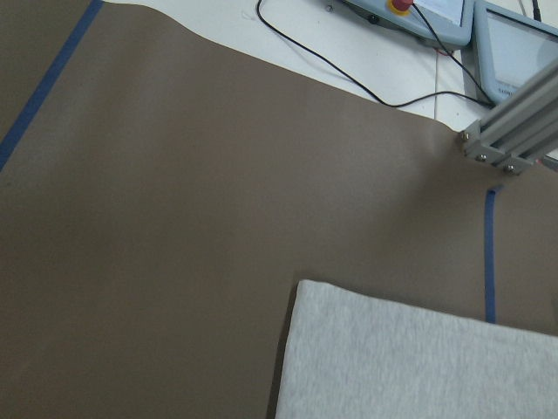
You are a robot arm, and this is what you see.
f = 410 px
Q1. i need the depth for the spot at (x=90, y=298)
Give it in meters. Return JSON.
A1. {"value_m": 0.260}

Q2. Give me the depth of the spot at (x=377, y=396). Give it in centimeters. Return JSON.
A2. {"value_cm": 28.6}

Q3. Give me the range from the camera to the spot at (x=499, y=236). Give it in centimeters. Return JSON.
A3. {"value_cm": 37.5}

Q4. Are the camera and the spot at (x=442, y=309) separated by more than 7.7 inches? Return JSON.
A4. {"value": true}

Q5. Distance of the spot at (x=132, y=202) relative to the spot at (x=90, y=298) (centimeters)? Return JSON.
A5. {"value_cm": 7.1}

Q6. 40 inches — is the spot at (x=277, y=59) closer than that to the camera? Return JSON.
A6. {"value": true}

